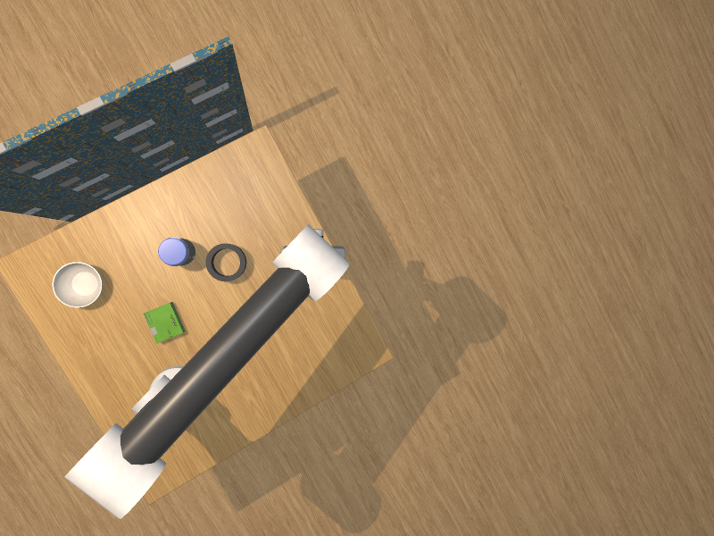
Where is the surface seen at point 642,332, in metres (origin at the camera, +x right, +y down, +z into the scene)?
(1.437, 0.326, 2.270)

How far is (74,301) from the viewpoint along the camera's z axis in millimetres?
1187

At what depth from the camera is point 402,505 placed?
6.854 feet

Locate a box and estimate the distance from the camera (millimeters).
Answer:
(164, 322), 1220 millimeters

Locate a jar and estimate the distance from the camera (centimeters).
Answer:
(177, 251), 114.4 centimeters

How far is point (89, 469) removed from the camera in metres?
0.729

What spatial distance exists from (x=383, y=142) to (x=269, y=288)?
1351 mm

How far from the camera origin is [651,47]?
88.06 inches

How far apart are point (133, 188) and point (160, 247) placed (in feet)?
2.796

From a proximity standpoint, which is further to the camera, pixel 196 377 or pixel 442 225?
pixel 442 225

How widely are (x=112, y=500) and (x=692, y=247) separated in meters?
2.676

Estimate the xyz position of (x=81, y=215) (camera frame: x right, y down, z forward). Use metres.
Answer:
(-1.108, -0.210, 1.814)

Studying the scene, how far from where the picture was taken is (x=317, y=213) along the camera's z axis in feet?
6.529

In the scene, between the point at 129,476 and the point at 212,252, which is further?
the point at 212,252

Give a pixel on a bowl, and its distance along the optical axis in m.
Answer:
[78, 284], 1.206 m

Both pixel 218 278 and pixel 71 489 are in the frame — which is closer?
pixel 218 278

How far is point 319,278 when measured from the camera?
865 mm

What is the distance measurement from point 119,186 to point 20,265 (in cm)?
60.7

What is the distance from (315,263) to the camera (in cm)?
86.3

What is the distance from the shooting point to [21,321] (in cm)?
181.0
